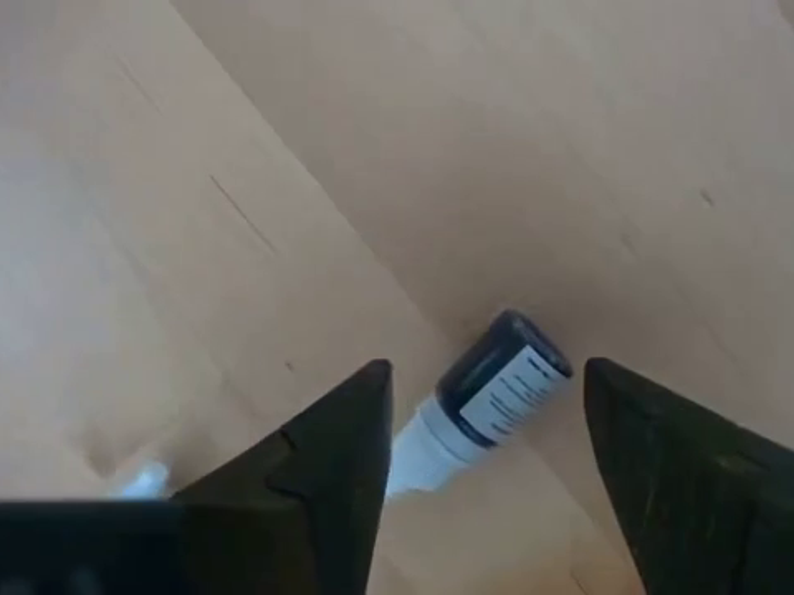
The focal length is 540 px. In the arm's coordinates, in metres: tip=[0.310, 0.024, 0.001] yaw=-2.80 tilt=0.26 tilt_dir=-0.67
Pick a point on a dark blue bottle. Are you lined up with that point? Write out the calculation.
Dark blue bottle: at (503, 384)
Going straight down, the gripper lands at: (484, 387)
Offset right in the picture ≈ 0.004 m
Offset up in the picture ≈ 0.002 m
Picture right, in the arm's axes = (cos(yaw), sin(yaw)) = (cos(-2.80), sin(-2.80)) = (-0.942, -0.335)
Picture up, in the arm's axes = (-sin(yaw), cos(yaw)) = (0.335, -0.942)
Move = offset right × picture right + offset up × picture up = 0.004 × (-0.942, -0.335) + 0.002 × (0.335, -0.942) = (-0.003, -0.003) m
Target = tip + move = (0.310, 0.024) + (-0.003, -0.003) = (0.307, 0.021) m
Length of the move = √((-0.003)² + (-0.003)²) = 0.004 m
Lined up (within 0.02 m)? 0.004 < 0.02, so yes
